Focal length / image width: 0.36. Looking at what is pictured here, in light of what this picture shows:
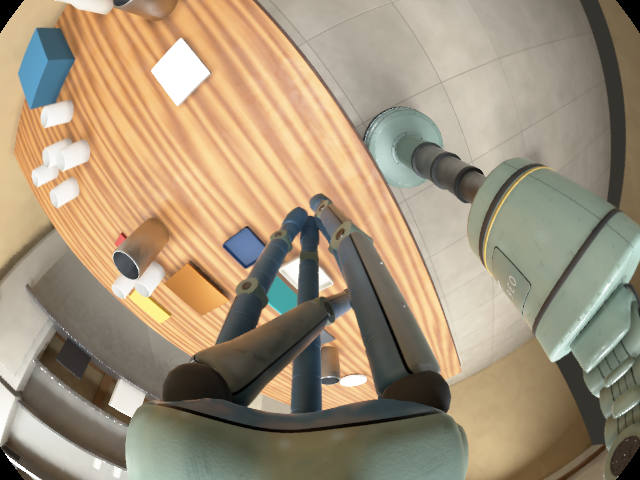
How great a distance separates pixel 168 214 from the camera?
2.143ft

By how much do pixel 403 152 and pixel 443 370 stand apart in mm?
1559

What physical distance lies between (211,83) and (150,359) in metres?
2.497

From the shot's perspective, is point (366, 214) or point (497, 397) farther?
point (497, 397)

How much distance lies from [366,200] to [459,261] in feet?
5.371

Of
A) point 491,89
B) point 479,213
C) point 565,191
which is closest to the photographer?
point 565,191

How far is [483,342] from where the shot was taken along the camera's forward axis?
9.013 feet

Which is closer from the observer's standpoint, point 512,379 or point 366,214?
point 366,214

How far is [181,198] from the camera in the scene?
627mm

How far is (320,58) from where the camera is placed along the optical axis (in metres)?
1.006

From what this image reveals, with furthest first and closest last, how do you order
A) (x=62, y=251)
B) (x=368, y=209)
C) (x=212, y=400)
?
(x=62, y=251) → (x=368, y=209) → (x=212, y=400)

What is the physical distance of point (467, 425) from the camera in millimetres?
2785

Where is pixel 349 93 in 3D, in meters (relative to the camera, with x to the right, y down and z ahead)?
(0.169, -0.838, 1.123)

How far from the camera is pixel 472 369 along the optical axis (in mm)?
3362

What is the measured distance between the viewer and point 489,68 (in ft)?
3.099

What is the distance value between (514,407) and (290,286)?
5.160 meters

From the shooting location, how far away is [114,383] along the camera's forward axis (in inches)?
63.98

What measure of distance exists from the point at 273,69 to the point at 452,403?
18.319 feet

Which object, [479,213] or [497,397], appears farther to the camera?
[497,397]

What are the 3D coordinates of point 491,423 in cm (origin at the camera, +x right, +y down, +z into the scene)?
(329.2, 352.2, 249.3)

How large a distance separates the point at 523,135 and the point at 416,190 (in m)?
1.106

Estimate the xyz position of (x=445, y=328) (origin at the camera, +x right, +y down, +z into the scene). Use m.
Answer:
(0.672, 0.474, 1.041)

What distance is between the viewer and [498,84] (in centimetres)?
99.7
